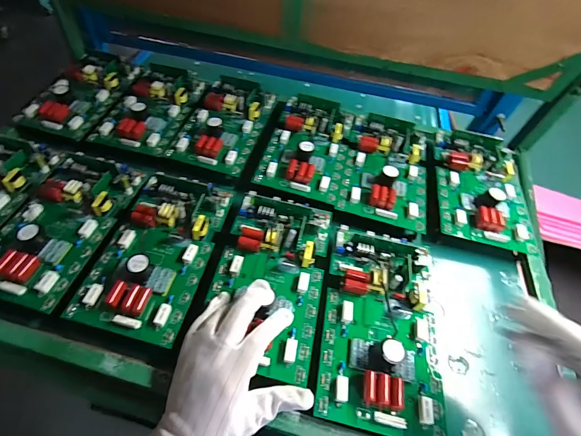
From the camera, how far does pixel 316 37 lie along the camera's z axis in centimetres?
53.0

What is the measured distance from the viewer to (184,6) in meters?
0.679

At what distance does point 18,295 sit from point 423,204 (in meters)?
0.524

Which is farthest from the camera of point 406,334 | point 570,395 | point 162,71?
point 162,71

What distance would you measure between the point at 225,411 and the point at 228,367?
3.5 centimetres

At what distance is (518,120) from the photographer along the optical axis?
0.685m

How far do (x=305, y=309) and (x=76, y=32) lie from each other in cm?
71.0

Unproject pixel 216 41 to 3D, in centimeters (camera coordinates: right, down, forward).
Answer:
(-16.0, -37.6, 69.6)

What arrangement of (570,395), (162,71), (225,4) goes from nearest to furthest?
(570,395), (162,71), (225,4)

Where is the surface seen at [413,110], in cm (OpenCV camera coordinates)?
(31.5, -28.0, 90.4)

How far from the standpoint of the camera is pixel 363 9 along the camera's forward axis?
0.506m

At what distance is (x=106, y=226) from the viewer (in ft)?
1.349

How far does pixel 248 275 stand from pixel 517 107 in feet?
2.055

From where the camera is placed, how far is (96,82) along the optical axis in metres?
0.566

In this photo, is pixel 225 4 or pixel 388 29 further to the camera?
pixel 225 4

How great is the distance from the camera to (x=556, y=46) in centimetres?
48.4

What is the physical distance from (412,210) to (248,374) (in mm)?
315

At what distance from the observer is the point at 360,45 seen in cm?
53.9

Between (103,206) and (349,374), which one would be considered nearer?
(349,374)

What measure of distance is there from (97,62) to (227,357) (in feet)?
2.063

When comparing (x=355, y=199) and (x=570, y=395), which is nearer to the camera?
(x=570, y=395)

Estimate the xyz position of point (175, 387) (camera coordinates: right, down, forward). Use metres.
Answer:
(-0.109, 0.161, 0.306)

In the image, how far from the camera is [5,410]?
39.00 inches
